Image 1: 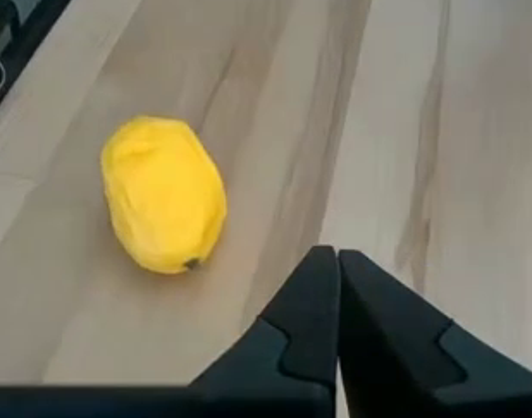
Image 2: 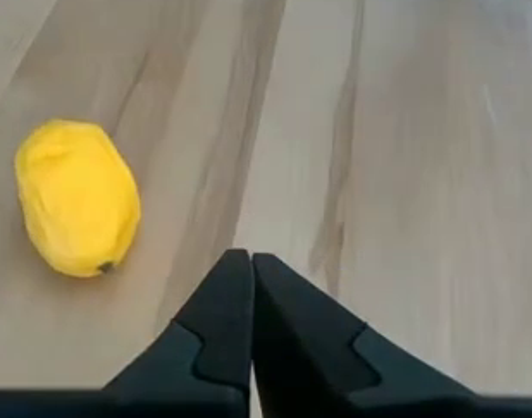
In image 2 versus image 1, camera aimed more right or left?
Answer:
Right.
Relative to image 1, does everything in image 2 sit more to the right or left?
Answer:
Left.
